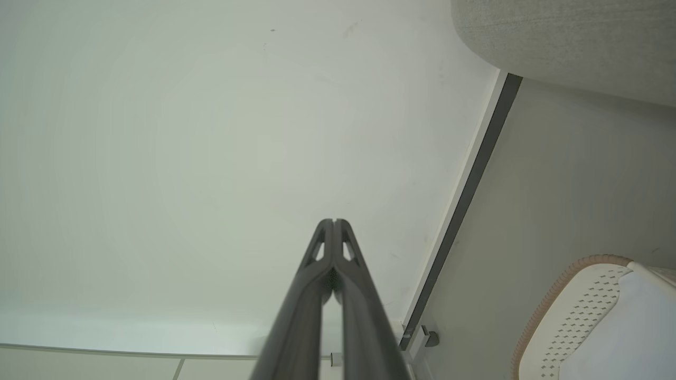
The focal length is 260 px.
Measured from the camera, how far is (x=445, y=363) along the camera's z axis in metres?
0.872

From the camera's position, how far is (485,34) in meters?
0.284

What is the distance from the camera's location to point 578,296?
0.354 meters

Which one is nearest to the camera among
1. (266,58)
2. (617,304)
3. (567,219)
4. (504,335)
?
(617,304)

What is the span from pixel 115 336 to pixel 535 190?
155.1 cm

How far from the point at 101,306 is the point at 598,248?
1.469 meters

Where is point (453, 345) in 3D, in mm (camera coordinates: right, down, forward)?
(385, 444, 828)

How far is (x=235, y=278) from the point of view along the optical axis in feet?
2.970

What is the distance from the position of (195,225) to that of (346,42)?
64.4cm

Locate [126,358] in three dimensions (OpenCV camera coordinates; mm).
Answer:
(-810, 578, 963)

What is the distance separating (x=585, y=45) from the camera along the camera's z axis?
18.2 centimetres

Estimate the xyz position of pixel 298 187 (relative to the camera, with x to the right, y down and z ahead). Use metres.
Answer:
(-0.106, -0.064, 0.729)

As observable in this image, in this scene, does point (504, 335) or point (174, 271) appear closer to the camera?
point (504, 335)

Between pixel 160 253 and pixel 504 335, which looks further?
pixel 160 253

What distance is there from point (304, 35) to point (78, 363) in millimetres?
1367

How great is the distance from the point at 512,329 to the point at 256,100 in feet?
2.662

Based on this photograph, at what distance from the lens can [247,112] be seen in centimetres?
61.6

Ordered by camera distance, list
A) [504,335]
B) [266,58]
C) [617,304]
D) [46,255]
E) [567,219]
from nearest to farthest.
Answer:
[617,304] → [567,219] → [266,58] → [504,335] → [46,255]

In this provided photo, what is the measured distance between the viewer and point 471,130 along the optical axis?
0.665 m

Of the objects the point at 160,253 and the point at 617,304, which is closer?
the point at 617,304

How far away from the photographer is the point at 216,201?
0.739 metres

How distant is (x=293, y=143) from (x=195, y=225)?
398mm

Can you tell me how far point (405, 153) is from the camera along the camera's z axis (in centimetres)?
69.1
